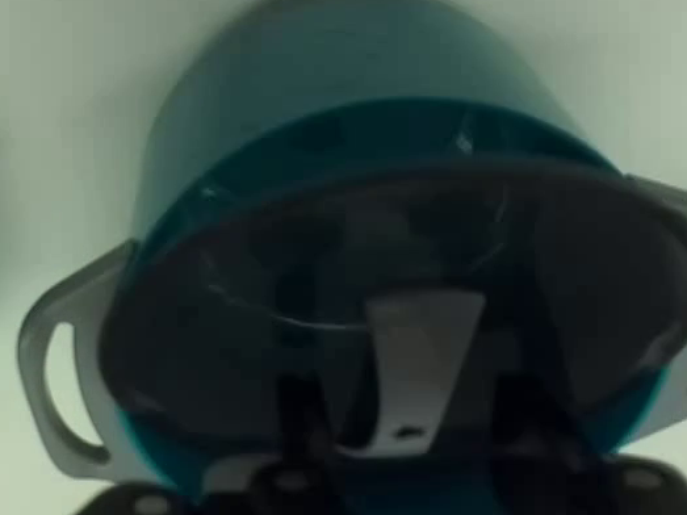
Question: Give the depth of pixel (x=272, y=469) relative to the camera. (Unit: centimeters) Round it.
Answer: 13

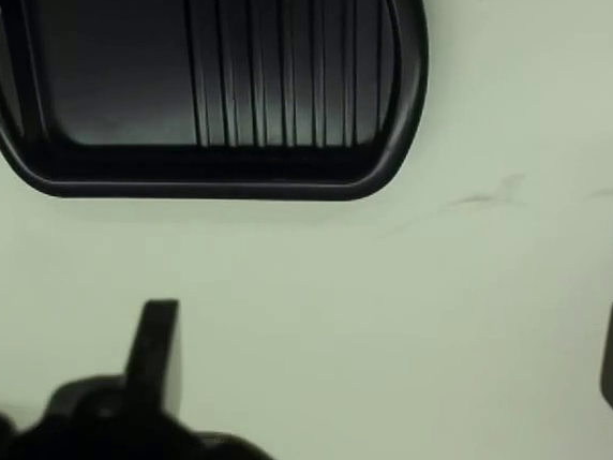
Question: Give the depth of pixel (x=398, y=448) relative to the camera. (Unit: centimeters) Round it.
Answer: 56

